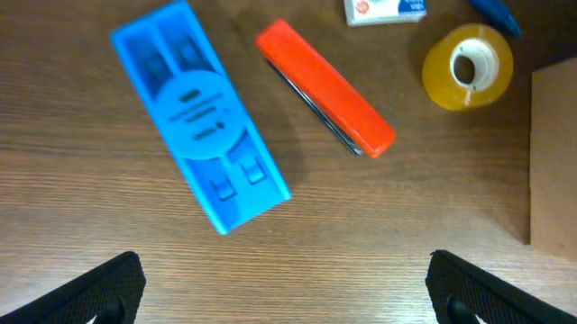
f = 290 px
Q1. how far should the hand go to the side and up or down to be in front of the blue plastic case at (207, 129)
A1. Jog 0.047 m to the left and 0.014 m up.

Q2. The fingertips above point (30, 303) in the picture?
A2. Yes.

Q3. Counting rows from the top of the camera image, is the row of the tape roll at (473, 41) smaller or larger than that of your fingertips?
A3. The row number is smaller for the tape roll at (473, 41).

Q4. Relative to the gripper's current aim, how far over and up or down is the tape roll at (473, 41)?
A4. Move the gripper 0.125 m to the right and 0.059 m up.

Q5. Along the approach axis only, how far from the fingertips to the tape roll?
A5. 0.141 m in the pointing direction.

